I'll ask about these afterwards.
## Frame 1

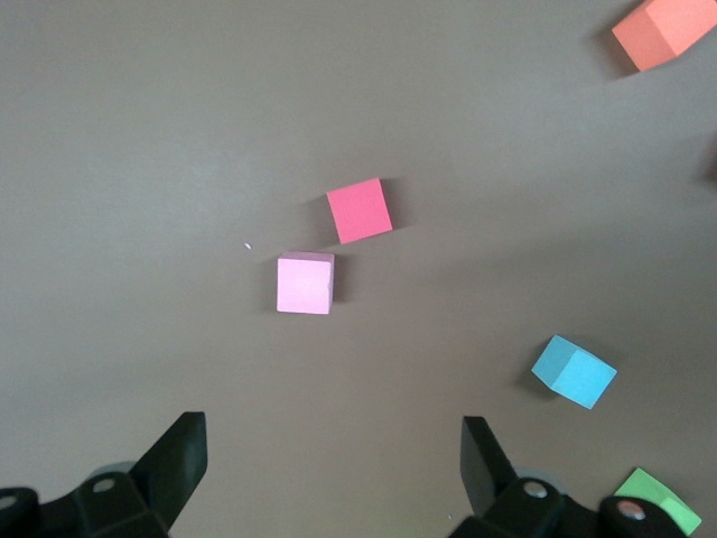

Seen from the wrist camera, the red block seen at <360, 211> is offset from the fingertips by 0.3 inches right.
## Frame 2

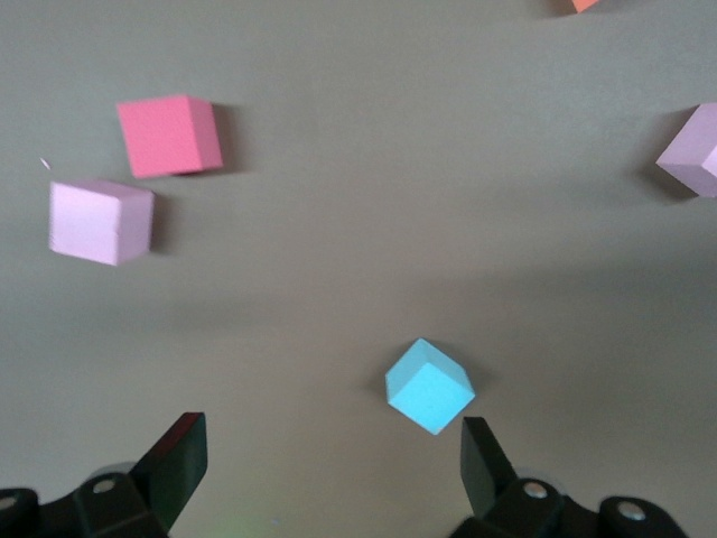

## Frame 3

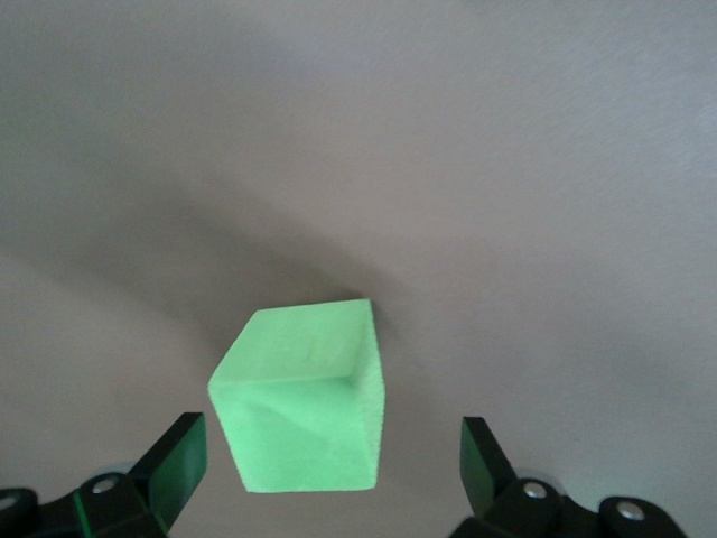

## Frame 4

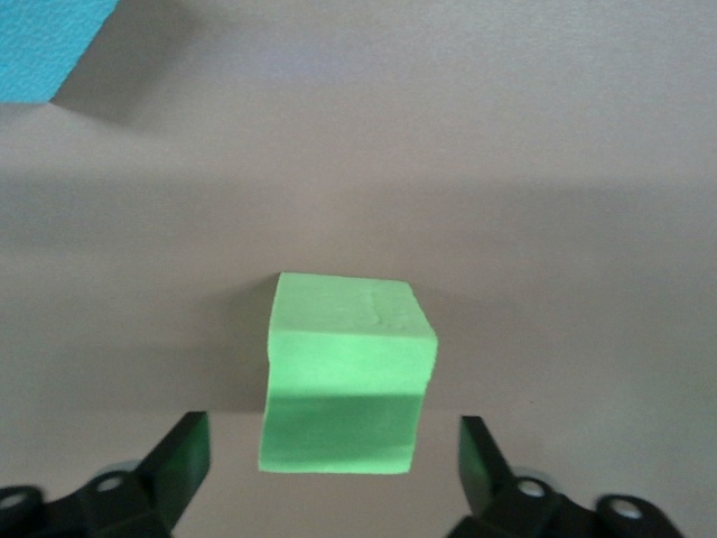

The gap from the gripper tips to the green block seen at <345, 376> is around 1.7 inches.
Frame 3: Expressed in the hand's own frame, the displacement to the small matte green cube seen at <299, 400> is 0.5 inches left, 0.7 inches up and 0.3 inches back.
